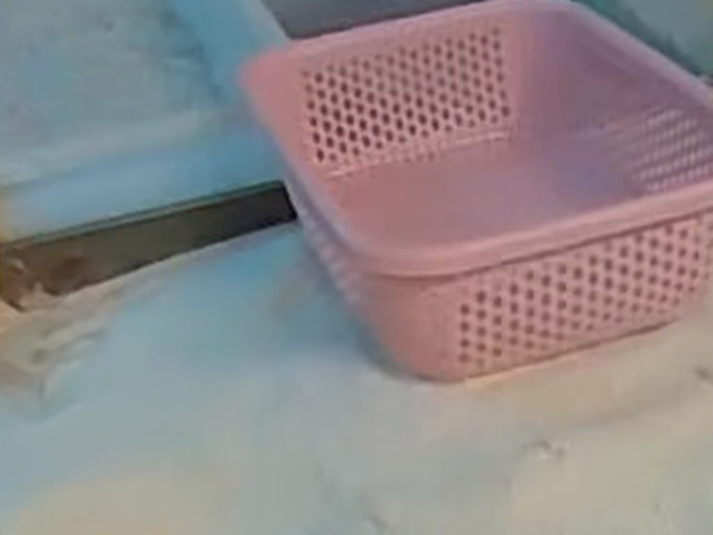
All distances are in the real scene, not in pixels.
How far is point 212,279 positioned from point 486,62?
22.6cm

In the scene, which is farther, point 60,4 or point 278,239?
point 60,4

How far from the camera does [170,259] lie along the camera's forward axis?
85.6 cm

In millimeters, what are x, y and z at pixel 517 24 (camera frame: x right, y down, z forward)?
(102, -154, 830)

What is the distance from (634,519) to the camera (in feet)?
2.025

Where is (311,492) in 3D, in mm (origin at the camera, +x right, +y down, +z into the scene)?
(-22, 110, 659)

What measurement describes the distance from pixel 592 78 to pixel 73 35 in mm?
426

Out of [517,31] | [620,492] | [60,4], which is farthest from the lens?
[60,4]

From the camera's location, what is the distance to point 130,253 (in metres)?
0.865

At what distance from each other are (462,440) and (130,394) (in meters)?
0.191

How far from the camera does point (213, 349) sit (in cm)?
74.6

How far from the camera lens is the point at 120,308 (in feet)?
2.636

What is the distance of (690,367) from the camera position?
69.6 centimetres

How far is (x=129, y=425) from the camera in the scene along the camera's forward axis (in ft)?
2.339

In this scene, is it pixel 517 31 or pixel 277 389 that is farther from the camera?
pixel 517 31

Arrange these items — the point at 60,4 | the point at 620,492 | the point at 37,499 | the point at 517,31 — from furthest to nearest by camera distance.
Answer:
the point at 60,4 → the point at 517,31 → the point at 37,499 → the point at 620,492

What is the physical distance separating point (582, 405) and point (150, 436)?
0.741 feet

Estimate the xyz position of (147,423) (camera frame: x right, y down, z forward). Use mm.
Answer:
(-111, 82, 713)

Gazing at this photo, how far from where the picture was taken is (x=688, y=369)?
27.39 inches

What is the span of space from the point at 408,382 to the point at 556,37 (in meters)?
0.261

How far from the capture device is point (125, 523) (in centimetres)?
67.2

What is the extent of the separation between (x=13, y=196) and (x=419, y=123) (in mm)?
264

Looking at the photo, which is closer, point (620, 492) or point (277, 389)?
point (620, 492)
